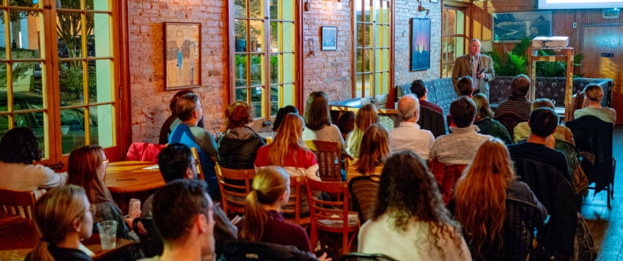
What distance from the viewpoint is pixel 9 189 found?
411 cm

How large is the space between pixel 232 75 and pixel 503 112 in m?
3.14

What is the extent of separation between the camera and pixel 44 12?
5532 mm

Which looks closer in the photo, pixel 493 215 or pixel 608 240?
pixel 493 215

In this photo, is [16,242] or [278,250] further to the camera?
[16,242]

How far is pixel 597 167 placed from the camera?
662 centimetres

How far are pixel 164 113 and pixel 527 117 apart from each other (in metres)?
3.90

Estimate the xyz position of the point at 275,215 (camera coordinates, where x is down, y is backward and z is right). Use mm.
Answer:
(388, -3025, -165)

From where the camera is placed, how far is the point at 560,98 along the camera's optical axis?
1348 centimetres

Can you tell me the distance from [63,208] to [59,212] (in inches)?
0.8

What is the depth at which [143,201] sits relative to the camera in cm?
559

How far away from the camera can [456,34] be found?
49.6 ft

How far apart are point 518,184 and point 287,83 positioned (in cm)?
580

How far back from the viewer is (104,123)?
6258 mm

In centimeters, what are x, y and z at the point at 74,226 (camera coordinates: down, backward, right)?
(38, -263, -94)

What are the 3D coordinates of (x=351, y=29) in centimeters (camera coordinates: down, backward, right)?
(-163, -1059, 64)

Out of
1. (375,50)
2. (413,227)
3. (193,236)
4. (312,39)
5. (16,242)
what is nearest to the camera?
(193,236)

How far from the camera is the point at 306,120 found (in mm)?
5762

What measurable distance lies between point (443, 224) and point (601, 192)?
5.63 metres

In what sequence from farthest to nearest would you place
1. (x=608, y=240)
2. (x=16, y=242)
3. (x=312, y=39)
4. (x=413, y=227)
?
(x=312, y=39) → (x=608, y=240) → (x=16, y=242) → (x=413, y=227)

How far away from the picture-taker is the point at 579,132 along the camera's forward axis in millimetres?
6614

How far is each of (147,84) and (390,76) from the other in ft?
20.5
